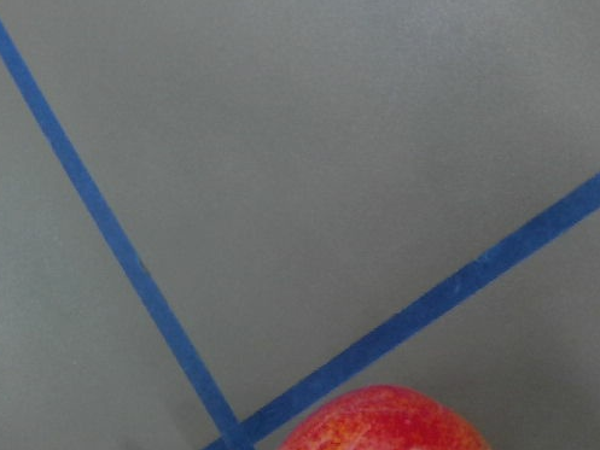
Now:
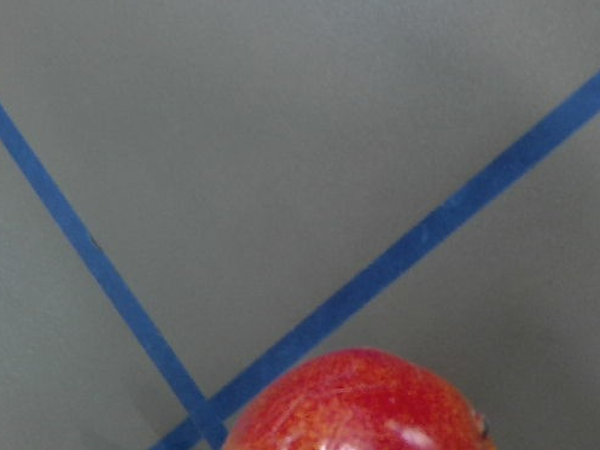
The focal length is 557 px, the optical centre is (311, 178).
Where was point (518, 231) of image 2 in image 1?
[547, 290]
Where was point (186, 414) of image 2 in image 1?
[218, 434]
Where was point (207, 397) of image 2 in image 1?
[239, 420]
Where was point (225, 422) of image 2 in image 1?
[254, 445]
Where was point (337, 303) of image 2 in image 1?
[369, 343]
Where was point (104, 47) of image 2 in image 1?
[162, 82]
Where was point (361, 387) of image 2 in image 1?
[397, 436]
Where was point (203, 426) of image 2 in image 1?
[234, 447]
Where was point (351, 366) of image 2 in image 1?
[388, 414]
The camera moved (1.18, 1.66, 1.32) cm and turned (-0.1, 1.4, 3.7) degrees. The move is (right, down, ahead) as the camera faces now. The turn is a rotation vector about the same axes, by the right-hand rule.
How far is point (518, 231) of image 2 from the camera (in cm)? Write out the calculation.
In image 1: (547, 290)
Lens distortion: small
Without the rotation = (547, 290) rotated by (0.1, -1.4, -3.7) degrees = (538, 273)
Parallax in y = 273 - 231 = 42 px
Pixels from centre = 273 - 178 = 95 px
Depth = (focal length * move down - pixels from centre * move ahead) / parallax = (557 * 1.66 - 95 * 1.32) / 42 = (924.62 - 125.4) / 42 = 799.22 / 42 = 19.0 cm
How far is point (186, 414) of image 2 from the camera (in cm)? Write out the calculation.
In image 1: (218, 434)
Lens distortion: small
Without the rotation = (218, 434) rotated by (0.1, -1.4, -3.7) degrees = (221, 440)
Parallax in x = 221 - 186 = 35 px
Pixels from centre = 221 - 311 = -90 px
Depth = (focal length * move right - pixels from centre * move ahead) / parallax = (557 * 1.18 - (-90) * 1.32) / 35 = (657.26 - (-118.8)) / 35 = 776.06 / 35 = 22.2 cm
